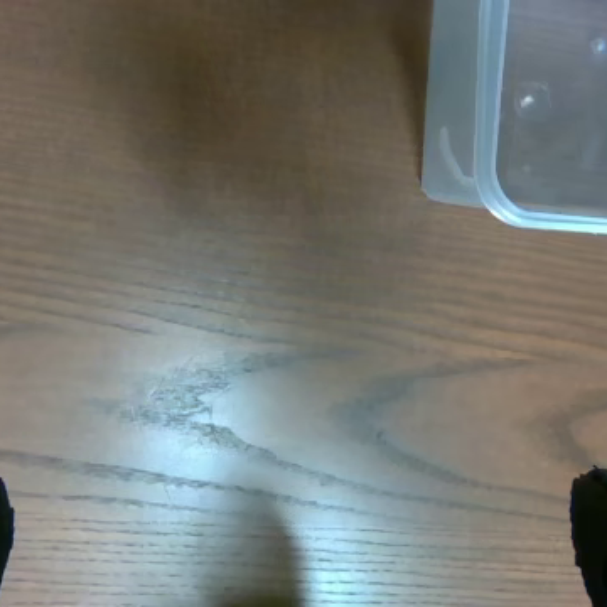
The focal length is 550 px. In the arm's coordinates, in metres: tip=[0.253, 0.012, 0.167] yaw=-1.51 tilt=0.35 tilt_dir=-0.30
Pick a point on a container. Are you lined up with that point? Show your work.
Container: pixel (553, 150)
Where the gripper would land: (261, 326)
Gap right in the picture ≈ 0.147 m
Gap up in the picture ≈ 0.088 m
Picture right, in the arm's axes = (cos(yaw), sin(yaw)) = (cos(-1.51), sin(-1.51)) = (0.061, -0.998)
Picture up, in the arm's axes = (-sin(yaw), cos(yaw)) = (0.998, 0.061)
Move = gap right × picture right + gap up × picture up = 0.147 × (0.061, -0.998) + 0.088 × (0.998, 0.061) = (0.097, -0.141) m
Goal = tip + move = (0.253, 0.012) + (0.097, -0.141) = (0.350, -0.129) m
Length of the move = √(0.097² + (-0.141)²) = 0.171 m
Lined up (within 0.02 m)? 0.171 ≥ 0.02, so no
